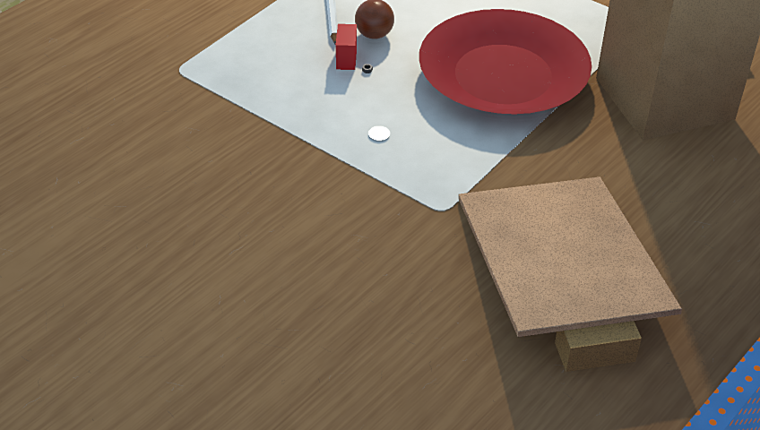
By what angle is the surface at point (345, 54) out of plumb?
~0 deg
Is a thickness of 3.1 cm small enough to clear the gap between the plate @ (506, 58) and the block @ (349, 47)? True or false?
True
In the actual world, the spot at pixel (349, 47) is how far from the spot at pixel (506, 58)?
~16.9 cm
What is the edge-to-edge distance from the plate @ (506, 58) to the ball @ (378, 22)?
~4.2 cm
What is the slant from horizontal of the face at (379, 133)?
~0 deg
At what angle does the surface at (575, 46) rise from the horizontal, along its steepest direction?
~29 deg
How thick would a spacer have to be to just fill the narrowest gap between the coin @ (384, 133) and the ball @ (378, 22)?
~13.5 cm
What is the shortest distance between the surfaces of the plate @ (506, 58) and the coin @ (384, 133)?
~6.5 cm
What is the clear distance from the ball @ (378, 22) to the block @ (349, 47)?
~1.0 cm
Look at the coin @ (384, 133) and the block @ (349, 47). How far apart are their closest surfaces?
~9.6 cm
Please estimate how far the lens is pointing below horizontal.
~45 deg
